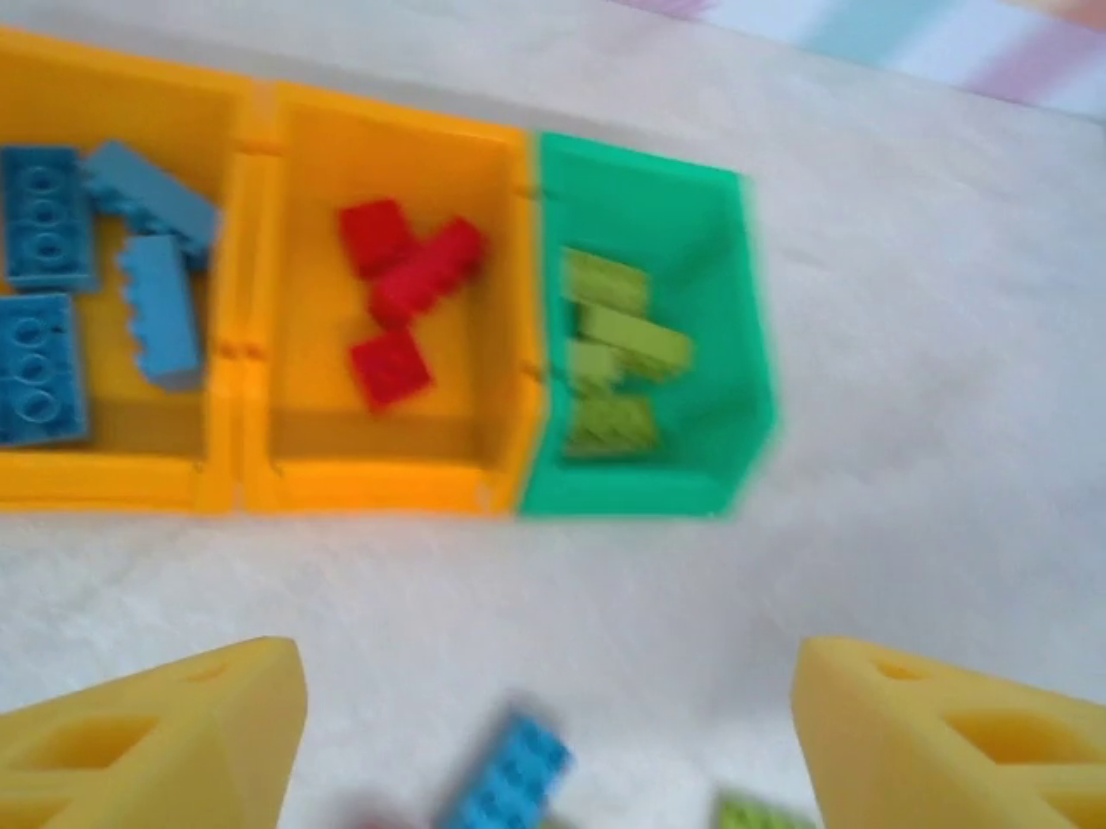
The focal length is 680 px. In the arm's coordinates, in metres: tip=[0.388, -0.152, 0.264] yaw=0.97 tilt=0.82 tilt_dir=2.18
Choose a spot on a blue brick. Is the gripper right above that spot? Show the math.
Blue brick: at (47, 211)
Spot straight below the gripper: (358, 639)
Offset right in the picture ~ -0.148 m
Offset up in the picture ~ 0.181 m
Picture right, in the arm's axes = (cos(yaw), sin(yaw)) = (cos(0.97), sin(0.97)) = (0.565, 0.825)
Picture up, in the arm's axes = (-sin(yaw), cos(yaw)) = (-0.825, 0.565)
Move = offset right * picture right + offset up * picture up = -0.148 * (0.565, 0.825) + 0.181 * (-0.825, 0.565) = (-0.233, -0.020) m
Goal = tip + move = (0.388, -0.152) + (-0.233, -0.020) = (0.155, -0.172) m
Length of the move = sqrt((-0.233)**2 + (-0.020)**2) = 0.234 m
Lined up (within 0.02 m)? 0.234 >= 0.02, so no
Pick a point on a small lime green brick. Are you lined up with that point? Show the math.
Small lime green brick: at (597, 280)
Spot straight below the gripper: (358, 639)
Offset right in the picture ~ 0.116 m
Offset up in the picture ~ 0.191 m
Picture right, in the arm's axes = (cos(yaw), sin(yaw)) = (cos(0.97), sin(0.97)) = (0.565, 0.825)
Picture up, in the arm's axes = (-sin(yaw), cos(yaw)) = (-0.825, 0.565)
Move = offset right * picture right + offset up * picture up = 0.116 * (0.565, 0.825) + 0.191 * (-0.825, 0.565) = (-0.092, 0.204) m
Goal = tip + move = (0.388, -0.152) + (-0.092, 0.204) = (0.296, 0.052) m
Length of the move = sqrt((-0.092)**2 + 0.204**2) = 0.224 m
Lined up (within 0.02 m)? 0.224 >= 0.02, so no
